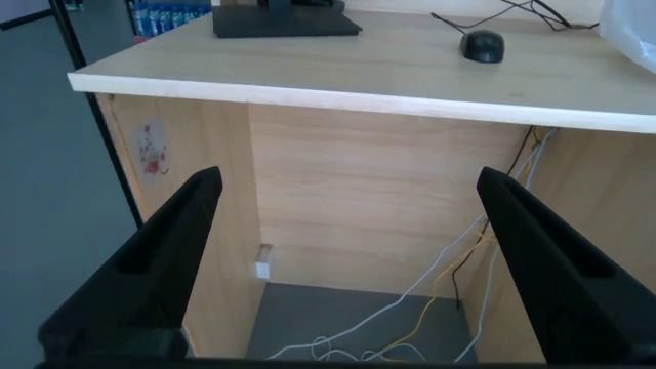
(1) Exceeds 5 inches in width: the black mouse?
Solution: no
(2) How far away from the viewer does the black mouse sit? A rough figure will do. Tell me briefly.
Solution: 17 inches, roughly.
